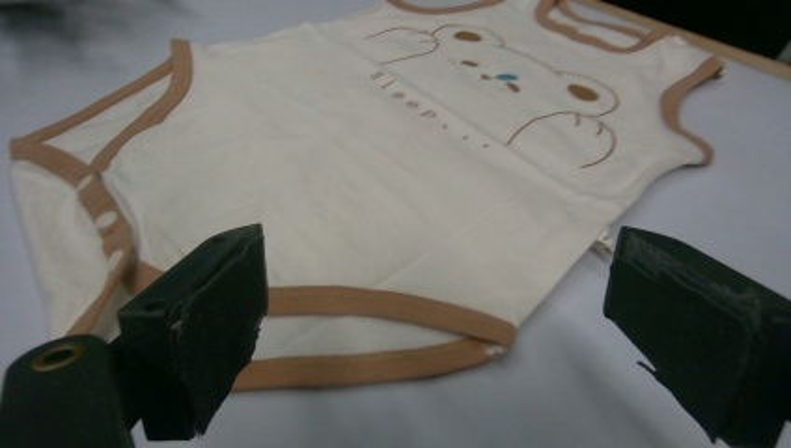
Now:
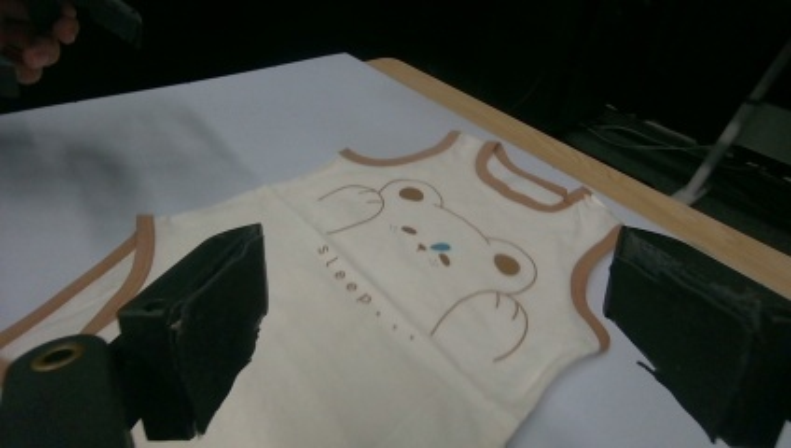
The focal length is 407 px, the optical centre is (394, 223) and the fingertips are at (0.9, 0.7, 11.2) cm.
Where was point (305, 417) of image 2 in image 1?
[375, 205]
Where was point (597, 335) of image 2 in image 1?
[699, 147]
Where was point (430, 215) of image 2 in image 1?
[490, 53]
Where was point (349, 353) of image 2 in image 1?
[418, 156]
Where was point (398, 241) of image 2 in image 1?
[459, 71]
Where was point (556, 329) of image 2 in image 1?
[649, 143]
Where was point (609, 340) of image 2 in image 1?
[712, 153]
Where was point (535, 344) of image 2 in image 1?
[627, 154]
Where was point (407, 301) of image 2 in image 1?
[476, 118]
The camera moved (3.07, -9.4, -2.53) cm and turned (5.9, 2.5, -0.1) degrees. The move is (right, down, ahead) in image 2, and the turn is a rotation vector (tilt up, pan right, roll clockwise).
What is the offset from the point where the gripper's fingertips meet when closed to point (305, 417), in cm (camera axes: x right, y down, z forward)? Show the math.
In image 1: (375, 205)
Lens distortion: small
With the camera's turn undone = (375, 205) rotated by (-5.9, -2.5, 0.1) degrees = (357, 247)
Disparity in y = 247 - 417 = -170 px
Pixels from centre = 247 - 223 = 24 px
Depth = (focal length * move down - pixels from centre * move ahead) / disparity = (407 * (-9.4) - 24 * (-2.53)) / (-170) = (-3825.8 - (-60.72)) / (-170) = -3765.08 / (-170) = 22.1 cm
Right of the camera = (x - centre x) * depth / focal length = (305 - 394) * 22.1 / 407 = -4.8 cm
Down from the camera = (y - centre y) * depth / focal length = (417 - 223) * 22.1 / 407 = 10.5 cm
Offset = (right, down, depth) - fingertips = (-4.8, 10.5, 22.1) - (0.9, 0.7, 11.2) = (-5.7, 9.8, 10.9) cm
Would closing now pinch that exact spot? no
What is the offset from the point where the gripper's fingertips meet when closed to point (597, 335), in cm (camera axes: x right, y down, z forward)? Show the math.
In image 1: (699, 147)
Lens distortion: small
With the camera's turn undone = (699, 147) rotated by (-5.9, -2.5, 0.1) degrees = (668, 192)
Disparity in y = 192 - 335 = -143 px
Pixels from centre = 192 - 223 = -31 px
Depth = (focal length * move down - pixels from centre * move ahead) / disparity = (407 * (-9.4) - (-31) * (-2.53)) / (-143) = (-3825.8 - 78.43) / (-143) = -3904.23 / (-143) = 27.3 cm
Right of the camera = (x - centre x) * depth / focal length = (597 - 394) * 27.3 / 407 = 13.6 cm
Down from the camera = (y - centre y) * depth / focal length = (335 - 223) * 27.3 / 407 = 7.5 cm
Offset = (right, down, depth) - fingertips = (13.6, 7.5, 27.3) - (0.9, 0.7, 11.2) = (12.7, 6.8, 16.1) cm
Would closing now pinch that exact spot? no
